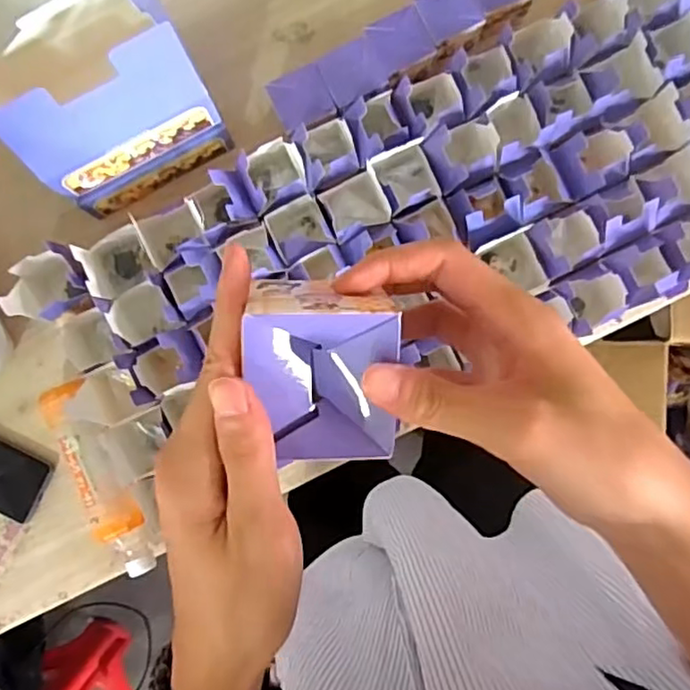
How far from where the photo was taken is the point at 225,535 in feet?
0.754

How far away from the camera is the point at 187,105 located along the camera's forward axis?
0.615 metres

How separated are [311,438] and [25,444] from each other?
0.628m

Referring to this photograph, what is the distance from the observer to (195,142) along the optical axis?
0.671 metres

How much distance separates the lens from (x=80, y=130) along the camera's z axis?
583 millimetres

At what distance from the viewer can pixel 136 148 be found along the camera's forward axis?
64.0 centimetres

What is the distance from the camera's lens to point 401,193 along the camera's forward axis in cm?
68.4

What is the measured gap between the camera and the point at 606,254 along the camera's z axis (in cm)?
66.4

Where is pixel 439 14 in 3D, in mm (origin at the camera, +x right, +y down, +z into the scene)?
(98, -348, 684)

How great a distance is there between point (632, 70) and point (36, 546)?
2.717 ft

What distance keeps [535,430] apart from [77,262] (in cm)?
54.7

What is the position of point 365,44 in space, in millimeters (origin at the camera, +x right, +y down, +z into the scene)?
(19, -318, 683)

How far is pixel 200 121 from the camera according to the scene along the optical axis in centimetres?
64.5

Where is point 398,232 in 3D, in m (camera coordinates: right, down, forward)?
(0.053, -0.115, 0.662)

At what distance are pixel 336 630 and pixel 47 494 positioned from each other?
45.1cm

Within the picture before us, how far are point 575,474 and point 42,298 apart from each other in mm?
622

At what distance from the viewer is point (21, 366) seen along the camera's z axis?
731 millimetres
